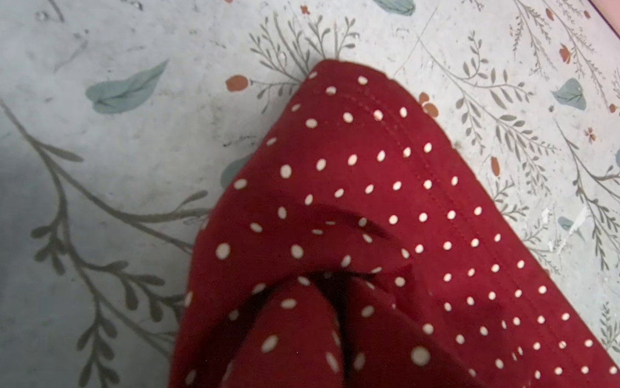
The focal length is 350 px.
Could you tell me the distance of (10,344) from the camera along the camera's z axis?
88 millimetres

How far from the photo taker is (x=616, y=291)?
195 millimetres

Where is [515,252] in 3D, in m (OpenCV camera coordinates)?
(0.090, 0.024, 0.150)

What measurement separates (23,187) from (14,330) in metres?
0.04

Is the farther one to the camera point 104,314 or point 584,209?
point 584,209

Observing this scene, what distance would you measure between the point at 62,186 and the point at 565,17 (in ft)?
0.93

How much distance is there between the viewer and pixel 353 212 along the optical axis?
0.380 feet

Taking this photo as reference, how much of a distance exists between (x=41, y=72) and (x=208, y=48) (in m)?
0.05

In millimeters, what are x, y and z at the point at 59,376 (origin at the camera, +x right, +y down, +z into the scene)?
(-65, 45, 90)

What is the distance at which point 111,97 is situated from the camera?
111mm

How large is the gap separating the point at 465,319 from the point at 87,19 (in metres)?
0.16

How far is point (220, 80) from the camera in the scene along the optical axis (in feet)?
0.41

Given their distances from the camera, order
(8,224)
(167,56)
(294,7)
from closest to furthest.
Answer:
(8,224), (167,56), (294,7)

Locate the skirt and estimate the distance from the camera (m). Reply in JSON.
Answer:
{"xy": [391, 215], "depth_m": 0.125}

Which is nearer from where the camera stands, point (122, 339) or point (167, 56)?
point (122, 339)

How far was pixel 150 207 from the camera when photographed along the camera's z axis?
108 mm

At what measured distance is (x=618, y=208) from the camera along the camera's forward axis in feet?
0.70

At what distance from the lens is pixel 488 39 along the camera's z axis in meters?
0.19
